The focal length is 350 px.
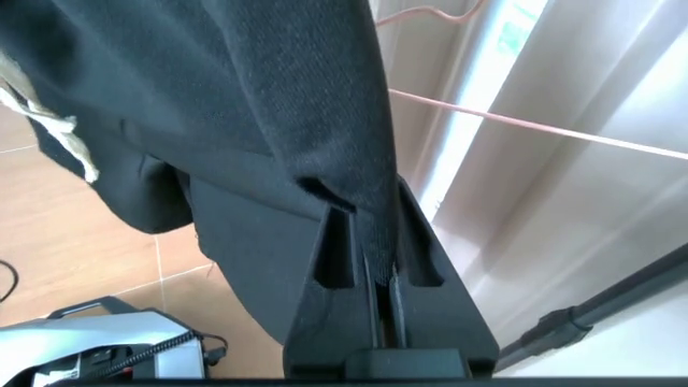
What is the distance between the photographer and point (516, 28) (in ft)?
1.77

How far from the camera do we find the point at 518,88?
53.4 cm

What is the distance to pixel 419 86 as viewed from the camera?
85.6cm

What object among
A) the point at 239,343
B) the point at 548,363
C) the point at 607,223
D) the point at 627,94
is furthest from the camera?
the point at 239,343

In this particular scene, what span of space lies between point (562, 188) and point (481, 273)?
32.8 cm

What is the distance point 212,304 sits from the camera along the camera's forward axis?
1.13 m

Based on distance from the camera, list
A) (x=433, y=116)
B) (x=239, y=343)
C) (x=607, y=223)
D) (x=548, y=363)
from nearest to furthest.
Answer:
(x=607, y=223) → (x=548, y=363) → (x=433, y=116) → (x=239, y=343)

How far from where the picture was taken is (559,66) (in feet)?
1.60

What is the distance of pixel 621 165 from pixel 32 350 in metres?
1.20

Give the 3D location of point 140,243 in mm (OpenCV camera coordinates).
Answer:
(-709, 182, 1225)

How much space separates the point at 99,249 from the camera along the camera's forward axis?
119.9 cm

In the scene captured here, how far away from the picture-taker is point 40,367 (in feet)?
2.61

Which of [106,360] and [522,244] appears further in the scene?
[106,360]

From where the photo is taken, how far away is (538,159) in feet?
2.02

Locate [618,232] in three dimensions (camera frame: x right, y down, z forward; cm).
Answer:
(40.4, 5.8, 48.8)

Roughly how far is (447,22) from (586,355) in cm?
66.7

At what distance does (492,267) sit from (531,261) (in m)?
0.09

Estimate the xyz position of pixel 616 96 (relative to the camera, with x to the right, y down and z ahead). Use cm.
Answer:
(32.3, -11.2, 39.3)

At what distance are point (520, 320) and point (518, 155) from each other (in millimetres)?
389

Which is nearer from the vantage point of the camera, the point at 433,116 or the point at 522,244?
the point at 522,244

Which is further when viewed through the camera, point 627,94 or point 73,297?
point 73,297

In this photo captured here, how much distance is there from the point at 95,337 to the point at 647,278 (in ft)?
3.37

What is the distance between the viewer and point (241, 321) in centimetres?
111.2
